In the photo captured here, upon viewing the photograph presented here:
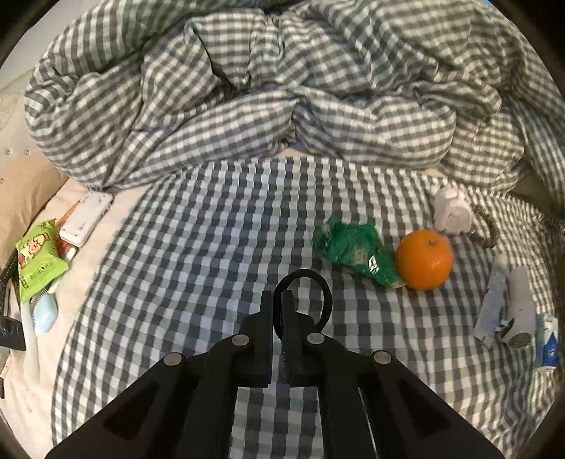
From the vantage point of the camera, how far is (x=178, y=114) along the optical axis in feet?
0.80

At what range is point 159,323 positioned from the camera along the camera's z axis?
15.8 cm

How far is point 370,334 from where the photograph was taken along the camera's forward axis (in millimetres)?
139

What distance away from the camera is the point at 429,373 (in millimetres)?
113

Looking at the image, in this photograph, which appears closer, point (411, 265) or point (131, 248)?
point (411, 265)

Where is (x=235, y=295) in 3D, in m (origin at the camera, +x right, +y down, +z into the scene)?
(-0.032, 0.045, 0.177)

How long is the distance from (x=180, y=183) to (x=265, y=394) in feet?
0.83

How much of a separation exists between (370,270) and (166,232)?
0.21 meters

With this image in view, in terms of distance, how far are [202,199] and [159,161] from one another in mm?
98

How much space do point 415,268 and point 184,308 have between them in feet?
0.64

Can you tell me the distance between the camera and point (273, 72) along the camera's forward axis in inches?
8.98

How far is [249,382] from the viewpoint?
6.0cm

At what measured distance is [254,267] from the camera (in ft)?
0.64

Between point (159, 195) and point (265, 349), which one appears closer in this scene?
point (265, 349)

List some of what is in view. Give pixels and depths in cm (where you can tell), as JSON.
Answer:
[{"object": "white case", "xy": [87, 219], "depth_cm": 24.4}, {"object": "black hair tie", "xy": [322, 284]}, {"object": "lime green snack packet", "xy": [37, 259]}]

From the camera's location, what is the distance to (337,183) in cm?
24.9

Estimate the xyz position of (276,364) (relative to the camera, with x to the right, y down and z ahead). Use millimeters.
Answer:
(2, 86, 137)

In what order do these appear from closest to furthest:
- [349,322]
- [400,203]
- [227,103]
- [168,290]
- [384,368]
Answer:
[384,368] → [349,322] → [168,290] → [400,203] → [227,103]
